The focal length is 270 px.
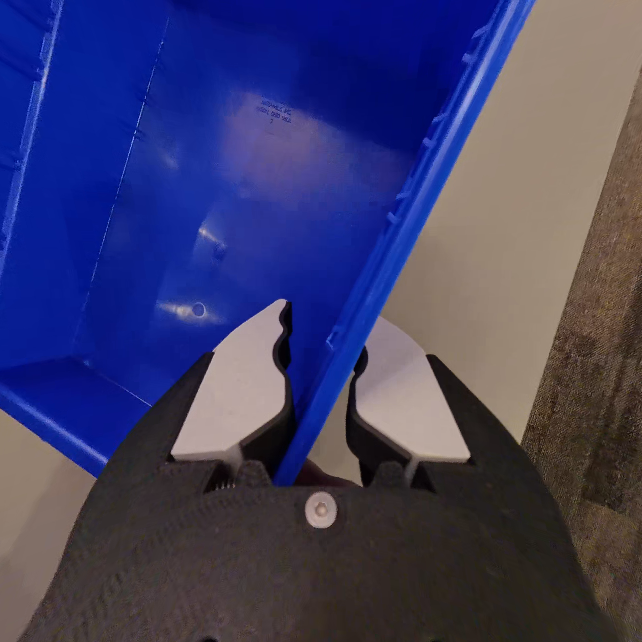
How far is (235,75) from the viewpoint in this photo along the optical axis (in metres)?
0.16

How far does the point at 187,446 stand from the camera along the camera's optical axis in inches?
2.54

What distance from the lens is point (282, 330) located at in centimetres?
10.5

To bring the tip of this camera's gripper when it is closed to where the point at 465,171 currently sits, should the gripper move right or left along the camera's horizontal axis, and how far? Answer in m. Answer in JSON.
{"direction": "right", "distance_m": 0.120}

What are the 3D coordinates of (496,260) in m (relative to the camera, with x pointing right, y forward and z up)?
(0.139, 0.213, 0.048)

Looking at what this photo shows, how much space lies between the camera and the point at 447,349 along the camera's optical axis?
0.21 metres

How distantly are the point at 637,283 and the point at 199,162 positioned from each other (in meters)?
1.36

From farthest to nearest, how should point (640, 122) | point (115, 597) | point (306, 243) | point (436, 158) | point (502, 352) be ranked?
point (640, 122), point (502, 352), point (306, 243), point (436, 158), point (115, 597)

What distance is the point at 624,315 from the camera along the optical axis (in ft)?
2.95

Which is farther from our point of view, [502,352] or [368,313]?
[502,352]

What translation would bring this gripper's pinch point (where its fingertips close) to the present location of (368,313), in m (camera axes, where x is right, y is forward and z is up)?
(0.013, -0.070, -0.005)

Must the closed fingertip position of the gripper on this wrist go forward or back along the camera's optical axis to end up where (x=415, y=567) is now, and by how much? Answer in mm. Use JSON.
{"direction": "back", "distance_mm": 102}

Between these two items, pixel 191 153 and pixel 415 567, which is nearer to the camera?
pixel 415 567

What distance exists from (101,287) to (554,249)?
0.35 m

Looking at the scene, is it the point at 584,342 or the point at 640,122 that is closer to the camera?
the point at 584,342

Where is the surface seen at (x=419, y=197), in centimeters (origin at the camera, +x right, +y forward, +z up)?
(2.6, 7.2, 3.3)

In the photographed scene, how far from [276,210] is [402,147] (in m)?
0.08

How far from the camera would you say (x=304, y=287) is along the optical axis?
170mm

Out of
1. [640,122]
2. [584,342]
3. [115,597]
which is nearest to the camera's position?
[115,597]

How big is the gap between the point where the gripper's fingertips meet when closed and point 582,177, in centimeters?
24.3

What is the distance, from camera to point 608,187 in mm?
948

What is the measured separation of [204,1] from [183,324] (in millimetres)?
198

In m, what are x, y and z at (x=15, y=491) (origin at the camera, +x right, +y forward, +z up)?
(-0.257, 0.227, -0.143)

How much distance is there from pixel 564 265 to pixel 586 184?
69mm

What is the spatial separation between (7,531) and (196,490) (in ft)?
1.05

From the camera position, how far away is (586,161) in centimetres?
21.5

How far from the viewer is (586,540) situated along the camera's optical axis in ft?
2.77
